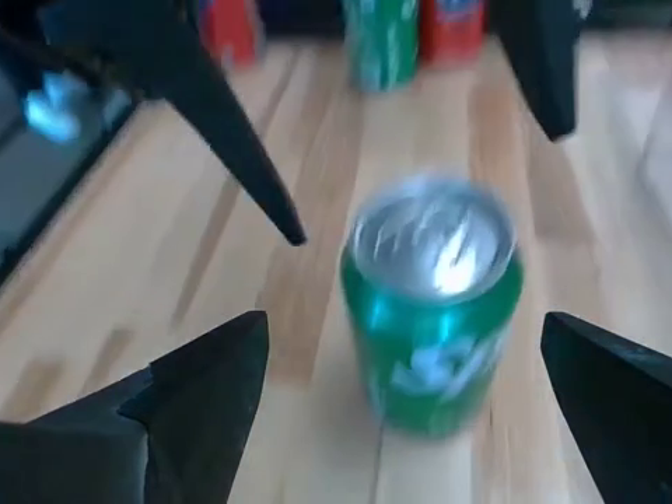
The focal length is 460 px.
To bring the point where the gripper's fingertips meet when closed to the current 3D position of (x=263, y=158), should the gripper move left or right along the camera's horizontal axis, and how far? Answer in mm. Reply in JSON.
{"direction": "left", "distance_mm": 37}

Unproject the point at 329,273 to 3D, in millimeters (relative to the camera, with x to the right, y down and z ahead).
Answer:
(-4, 14, 300)

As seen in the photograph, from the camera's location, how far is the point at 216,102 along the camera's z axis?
120 mm

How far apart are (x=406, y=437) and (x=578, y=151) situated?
26.1 cm

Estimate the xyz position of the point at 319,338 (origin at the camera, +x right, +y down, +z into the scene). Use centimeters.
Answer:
(-0.9, 5.1, 26.9)

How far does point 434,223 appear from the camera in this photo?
0.499 ft

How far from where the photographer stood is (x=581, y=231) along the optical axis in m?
0.29

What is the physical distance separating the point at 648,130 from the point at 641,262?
0.472ft

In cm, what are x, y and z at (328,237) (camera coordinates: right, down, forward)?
(-0.5, -1.0, 32.1)

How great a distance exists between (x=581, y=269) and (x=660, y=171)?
120mm

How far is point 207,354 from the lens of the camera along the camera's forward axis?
0.261 feet

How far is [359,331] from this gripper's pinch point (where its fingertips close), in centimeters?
4.9

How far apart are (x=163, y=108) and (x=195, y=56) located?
389 millimetres

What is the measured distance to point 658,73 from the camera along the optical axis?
39.7 centimetres

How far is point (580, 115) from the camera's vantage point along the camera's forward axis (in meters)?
0.37

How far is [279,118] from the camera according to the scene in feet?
1.41

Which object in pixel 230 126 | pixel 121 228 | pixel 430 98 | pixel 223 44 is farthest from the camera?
pixel 223 44

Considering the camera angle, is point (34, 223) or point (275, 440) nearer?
point (275, 440)

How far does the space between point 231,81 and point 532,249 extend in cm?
35.6

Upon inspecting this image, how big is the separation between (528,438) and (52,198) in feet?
1.31

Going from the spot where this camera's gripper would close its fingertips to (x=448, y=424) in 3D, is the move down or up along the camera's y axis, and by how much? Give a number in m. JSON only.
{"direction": "down", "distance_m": 0.055}

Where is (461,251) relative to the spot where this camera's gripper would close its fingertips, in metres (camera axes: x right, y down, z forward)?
(0.023, -0.020, 0.036)

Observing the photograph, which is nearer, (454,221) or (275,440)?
(454,221)

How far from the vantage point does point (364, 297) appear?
147mm

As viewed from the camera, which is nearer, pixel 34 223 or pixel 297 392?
pixel 297 392

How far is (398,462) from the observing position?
217mm

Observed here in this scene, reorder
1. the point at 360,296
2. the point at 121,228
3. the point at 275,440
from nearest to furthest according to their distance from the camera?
1. the point at 360,296
2. the point at 275,440
3. the point at 121,228
